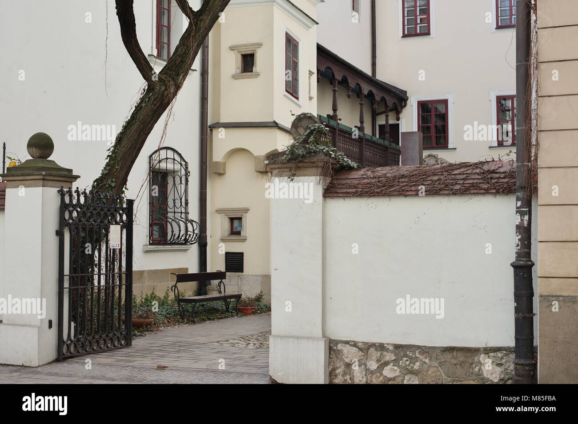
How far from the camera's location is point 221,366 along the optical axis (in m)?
8.67

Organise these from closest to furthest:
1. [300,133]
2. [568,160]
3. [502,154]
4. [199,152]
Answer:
[568,160] → [300,133] → [199,152] → [502,154]

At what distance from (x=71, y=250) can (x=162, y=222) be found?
223 inches

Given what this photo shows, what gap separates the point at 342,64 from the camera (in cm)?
2098

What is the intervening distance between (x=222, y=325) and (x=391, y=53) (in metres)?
15.9

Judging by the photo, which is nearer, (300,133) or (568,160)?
(568,160)

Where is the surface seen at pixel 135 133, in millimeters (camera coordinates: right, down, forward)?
(-2228, -1148, 10234)

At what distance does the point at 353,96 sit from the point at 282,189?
1683cm

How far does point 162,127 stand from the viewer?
15219 millimetres

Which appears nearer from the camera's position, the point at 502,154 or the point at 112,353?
the point at 112,353

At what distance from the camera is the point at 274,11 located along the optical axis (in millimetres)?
16719

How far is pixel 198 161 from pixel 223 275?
9.02ft

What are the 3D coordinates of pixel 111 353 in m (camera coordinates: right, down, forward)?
(-2.49, 1.98, 9.88)

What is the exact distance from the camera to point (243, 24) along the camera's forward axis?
1695 cm

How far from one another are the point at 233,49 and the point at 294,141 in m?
9.84

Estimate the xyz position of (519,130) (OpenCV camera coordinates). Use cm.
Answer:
(216, -76, 657)

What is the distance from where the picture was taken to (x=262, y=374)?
8.07m

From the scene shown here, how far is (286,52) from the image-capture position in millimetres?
17312

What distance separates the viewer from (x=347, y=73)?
2128 centimetres

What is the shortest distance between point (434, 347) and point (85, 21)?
374 inches

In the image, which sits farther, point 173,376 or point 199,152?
point 199,152

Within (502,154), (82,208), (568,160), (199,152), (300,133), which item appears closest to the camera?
(568,160)

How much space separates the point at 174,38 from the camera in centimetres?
1573
